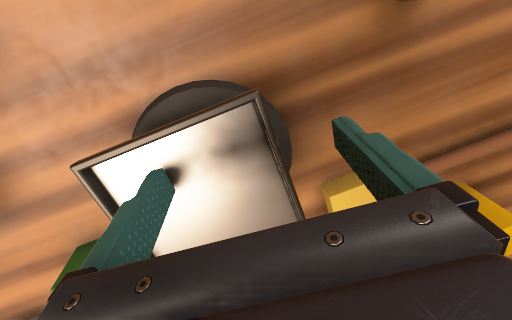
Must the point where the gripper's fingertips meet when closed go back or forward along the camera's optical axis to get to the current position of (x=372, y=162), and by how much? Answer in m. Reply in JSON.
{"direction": "back", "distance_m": 0.054}

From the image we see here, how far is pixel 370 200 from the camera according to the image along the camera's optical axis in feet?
0.817

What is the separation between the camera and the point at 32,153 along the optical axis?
0.647 ft

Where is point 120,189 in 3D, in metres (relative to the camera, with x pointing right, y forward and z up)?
(-0.091, 0.158, -0.020)

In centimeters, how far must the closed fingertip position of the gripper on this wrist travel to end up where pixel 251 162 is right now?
0.8

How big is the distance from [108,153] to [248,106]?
0.291ft

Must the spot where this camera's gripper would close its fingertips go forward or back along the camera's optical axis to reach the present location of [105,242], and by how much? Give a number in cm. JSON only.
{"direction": "back", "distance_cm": 5.1}

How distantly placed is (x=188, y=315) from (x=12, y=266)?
332 mm

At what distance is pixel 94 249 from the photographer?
0.100m

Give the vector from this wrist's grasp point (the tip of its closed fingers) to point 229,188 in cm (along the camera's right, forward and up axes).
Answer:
(-1.4, 1.3, -2.2)

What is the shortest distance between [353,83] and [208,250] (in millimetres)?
197

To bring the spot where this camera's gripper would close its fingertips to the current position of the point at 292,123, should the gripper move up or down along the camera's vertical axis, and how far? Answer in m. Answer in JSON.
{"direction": "up", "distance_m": 0.032}

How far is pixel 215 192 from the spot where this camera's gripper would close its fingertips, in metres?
0.037

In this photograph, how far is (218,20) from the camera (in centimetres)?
16.9

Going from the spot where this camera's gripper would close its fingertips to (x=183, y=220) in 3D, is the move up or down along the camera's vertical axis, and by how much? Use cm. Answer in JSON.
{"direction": "down", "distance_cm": 4.6}

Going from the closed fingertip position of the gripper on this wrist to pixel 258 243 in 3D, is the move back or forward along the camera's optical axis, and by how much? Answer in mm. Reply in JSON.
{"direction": "back", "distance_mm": 90}

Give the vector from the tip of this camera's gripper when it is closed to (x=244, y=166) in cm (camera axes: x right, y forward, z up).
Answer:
(-0.3, 0.8, -0.6)

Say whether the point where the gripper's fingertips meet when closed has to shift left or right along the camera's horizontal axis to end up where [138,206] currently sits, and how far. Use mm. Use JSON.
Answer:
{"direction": "left", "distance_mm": 55}

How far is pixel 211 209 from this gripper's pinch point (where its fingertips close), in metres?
0.050

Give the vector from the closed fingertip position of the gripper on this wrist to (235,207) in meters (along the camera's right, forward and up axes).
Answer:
(-0.010, 0.019, -0.037)
